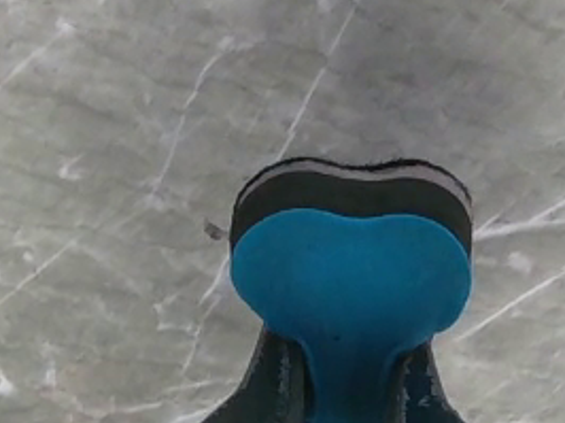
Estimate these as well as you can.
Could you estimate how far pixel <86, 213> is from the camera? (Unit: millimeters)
about 198 mm
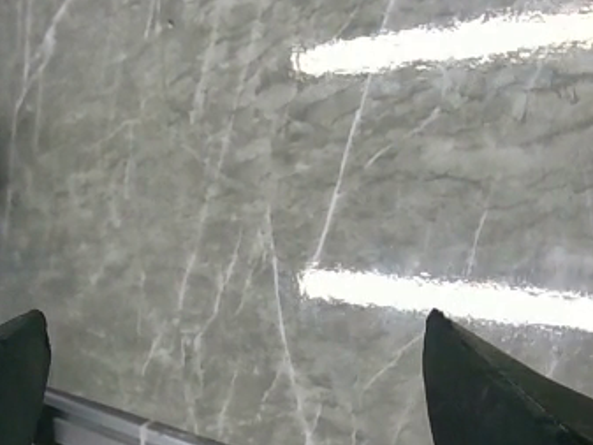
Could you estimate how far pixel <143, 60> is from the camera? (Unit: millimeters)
about 422 mm
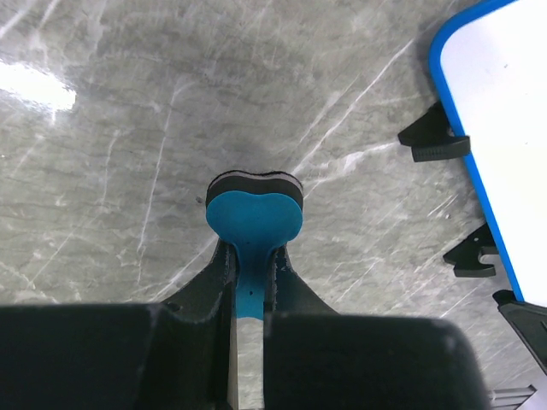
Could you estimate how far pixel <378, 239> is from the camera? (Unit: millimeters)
about 260 mm
